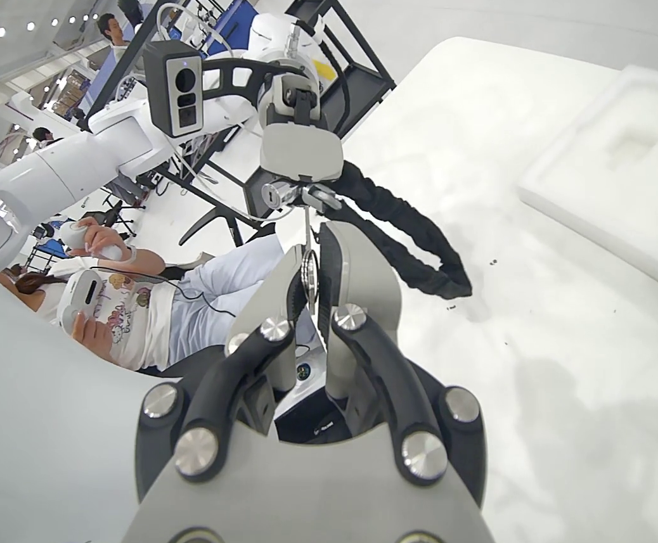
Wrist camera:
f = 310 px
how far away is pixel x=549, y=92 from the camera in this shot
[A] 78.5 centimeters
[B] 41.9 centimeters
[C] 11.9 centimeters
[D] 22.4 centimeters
B
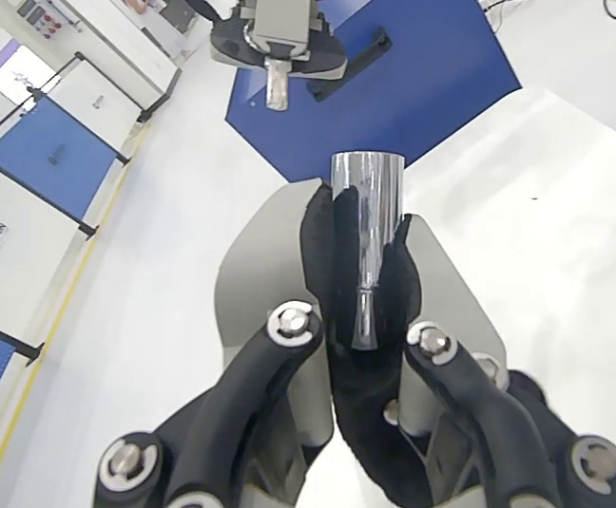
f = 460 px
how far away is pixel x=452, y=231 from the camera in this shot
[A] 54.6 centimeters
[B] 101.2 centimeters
A
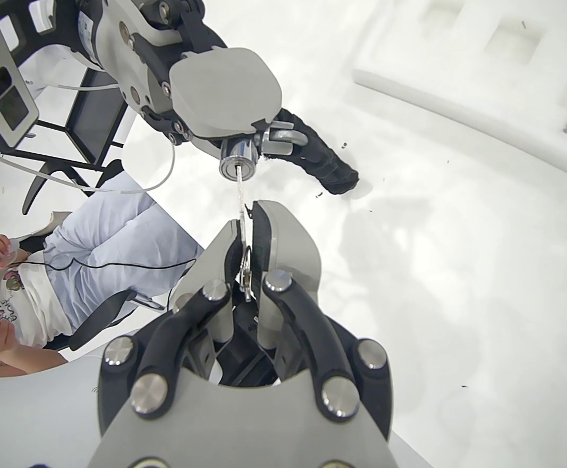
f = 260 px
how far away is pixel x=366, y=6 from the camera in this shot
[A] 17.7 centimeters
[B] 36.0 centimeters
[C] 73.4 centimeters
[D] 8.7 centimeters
B
